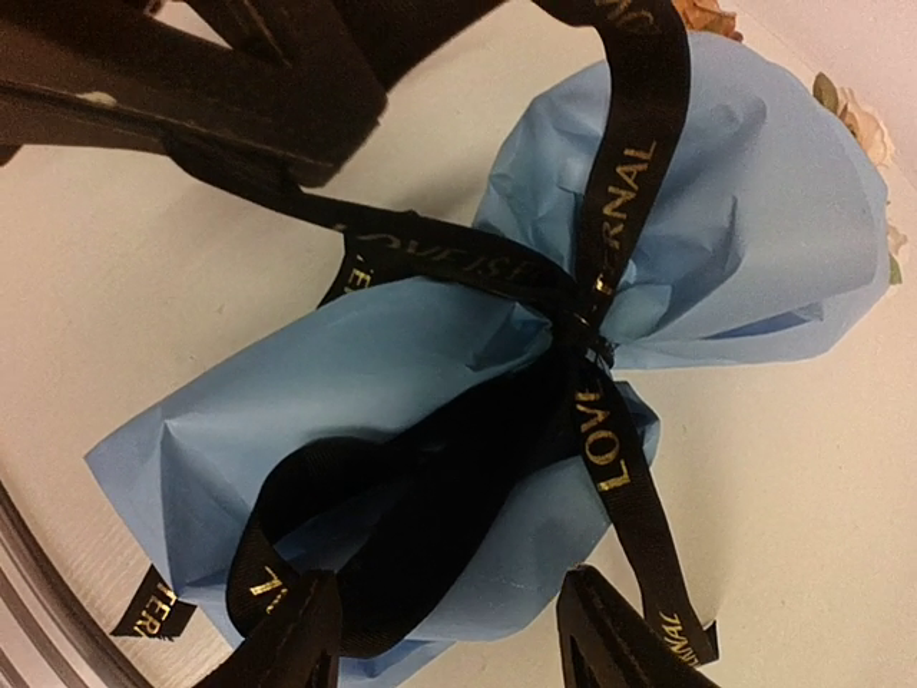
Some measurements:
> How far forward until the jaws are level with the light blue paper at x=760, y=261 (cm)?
The light blue paper at x=760, y=261 is 5.6 cm ahead.
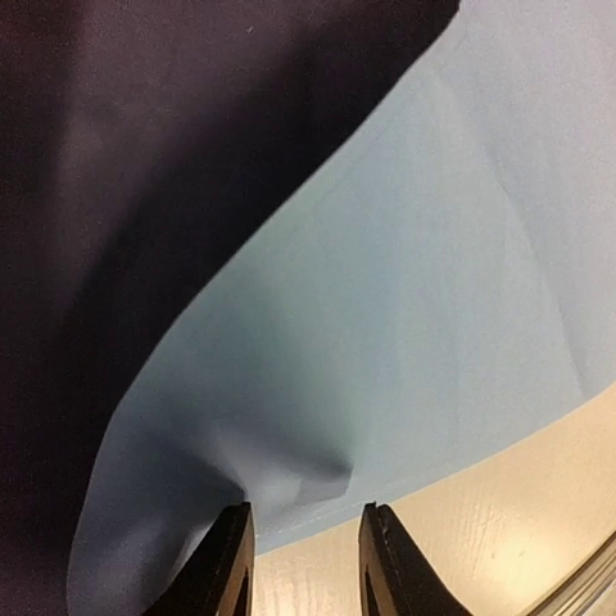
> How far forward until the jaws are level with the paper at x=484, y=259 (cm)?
The paper at x=484, y=259 is 6.8 cm ahead.
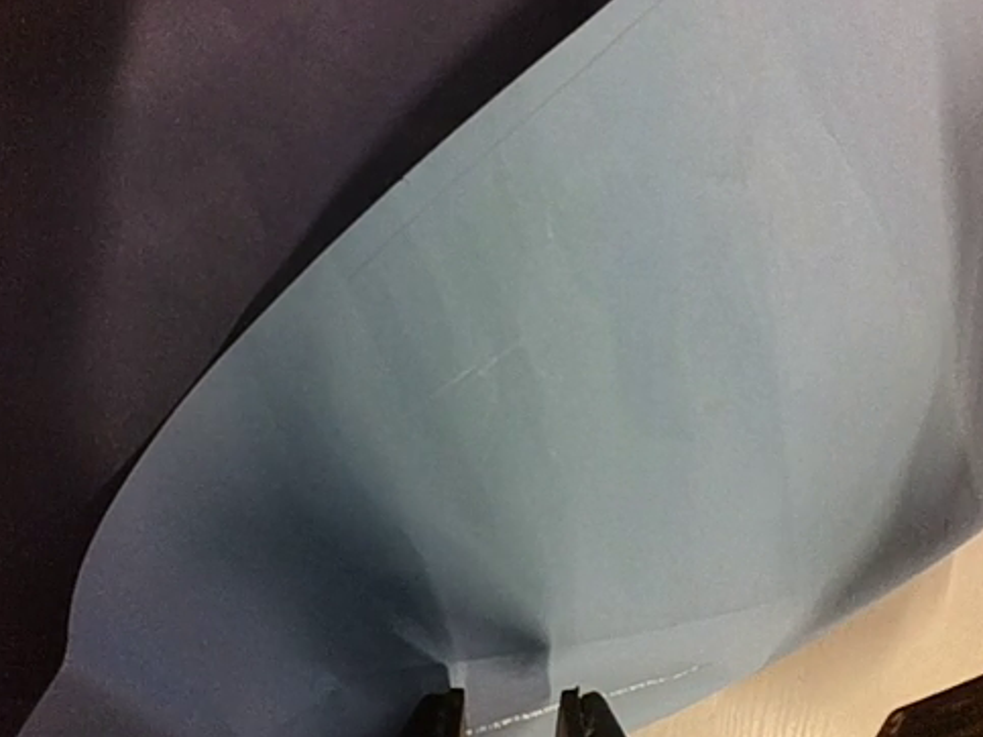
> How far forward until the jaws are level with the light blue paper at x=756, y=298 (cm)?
The light blue paper at x=756, y=298 is 4.8 cm ahead.
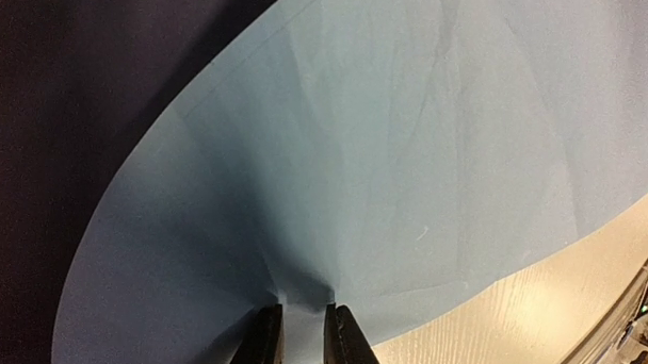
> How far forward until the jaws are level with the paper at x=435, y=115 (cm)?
The paper at x=435, y=115 is 3.0 cm ahead.
